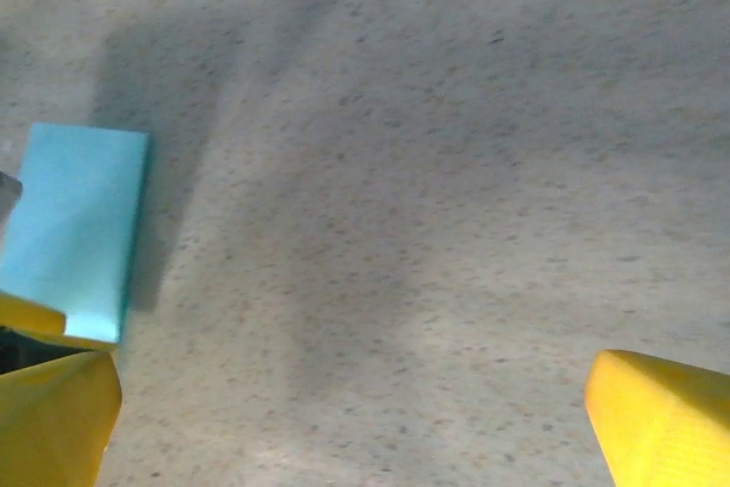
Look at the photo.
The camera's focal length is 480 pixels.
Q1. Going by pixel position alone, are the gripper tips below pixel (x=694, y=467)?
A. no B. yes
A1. A.

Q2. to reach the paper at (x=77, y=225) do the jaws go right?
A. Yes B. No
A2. B.

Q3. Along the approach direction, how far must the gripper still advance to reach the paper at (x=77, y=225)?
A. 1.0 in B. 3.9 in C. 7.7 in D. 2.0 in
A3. C.

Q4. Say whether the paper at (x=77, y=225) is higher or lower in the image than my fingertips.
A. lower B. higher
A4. B.

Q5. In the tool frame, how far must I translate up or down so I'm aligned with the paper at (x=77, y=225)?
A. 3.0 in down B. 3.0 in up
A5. A.

